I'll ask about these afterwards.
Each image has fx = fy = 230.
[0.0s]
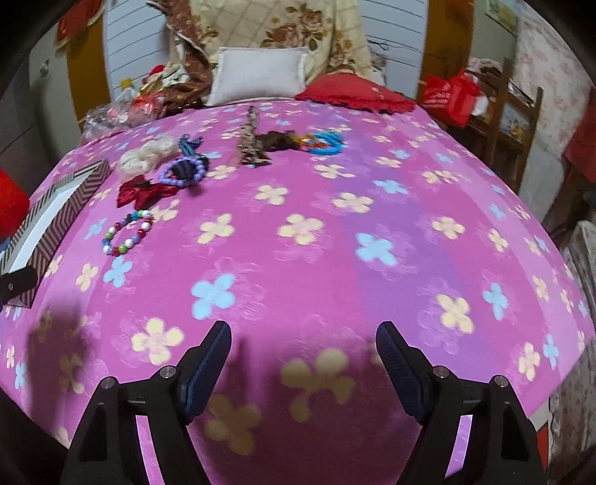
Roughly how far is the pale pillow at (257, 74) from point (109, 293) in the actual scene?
Approx. 38.8 inches.

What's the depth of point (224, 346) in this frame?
Approx. 3.9 inches.

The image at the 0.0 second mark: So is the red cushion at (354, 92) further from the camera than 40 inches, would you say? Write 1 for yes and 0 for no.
0

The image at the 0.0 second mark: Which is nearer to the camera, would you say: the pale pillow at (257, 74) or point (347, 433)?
Point (347, 433).

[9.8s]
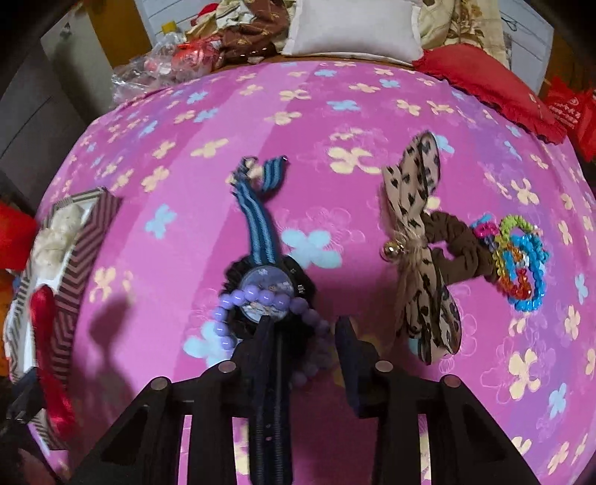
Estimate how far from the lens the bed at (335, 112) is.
Approx. 9.1 inches.

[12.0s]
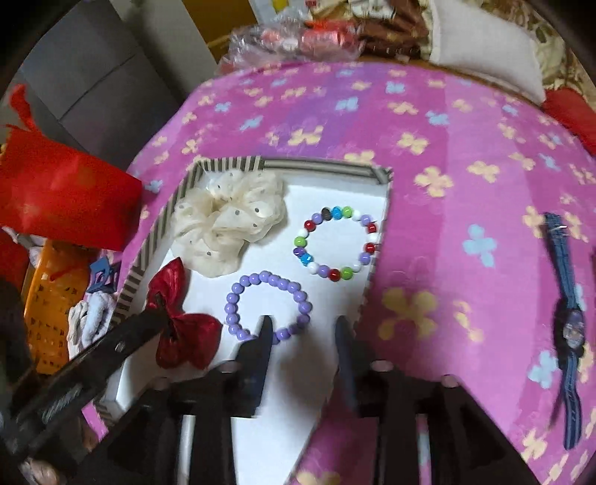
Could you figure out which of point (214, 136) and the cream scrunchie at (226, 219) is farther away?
Point (214, 136).

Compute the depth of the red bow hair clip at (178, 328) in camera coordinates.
Approx. 7.0 inches.

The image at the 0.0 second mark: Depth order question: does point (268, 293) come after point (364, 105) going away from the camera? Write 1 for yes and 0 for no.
0

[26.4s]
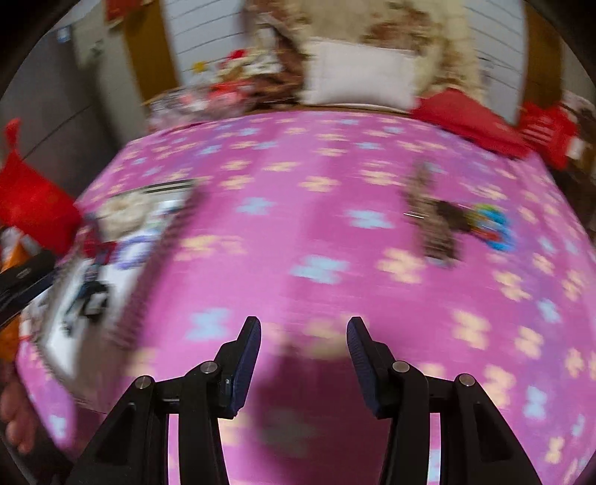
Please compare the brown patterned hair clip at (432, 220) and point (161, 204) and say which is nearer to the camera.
The brown patterned hair clip at (432, 220).

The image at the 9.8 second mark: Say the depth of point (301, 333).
Approx. 4.9 inches.

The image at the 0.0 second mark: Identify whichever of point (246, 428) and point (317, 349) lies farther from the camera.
Point (317, 349).

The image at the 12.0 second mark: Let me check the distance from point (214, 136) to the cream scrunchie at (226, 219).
Approx. 9.8 inches.

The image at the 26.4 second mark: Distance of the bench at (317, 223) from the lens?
Approx. 10.4 inches.

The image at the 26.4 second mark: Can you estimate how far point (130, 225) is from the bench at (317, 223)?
Approx. 11.2 inches.

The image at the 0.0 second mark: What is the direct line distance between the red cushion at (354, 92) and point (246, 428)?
Approx. 32.3 inches.

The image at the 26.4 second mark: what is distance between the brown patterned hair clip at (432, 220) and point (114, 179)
Approx. 28.5 inches.

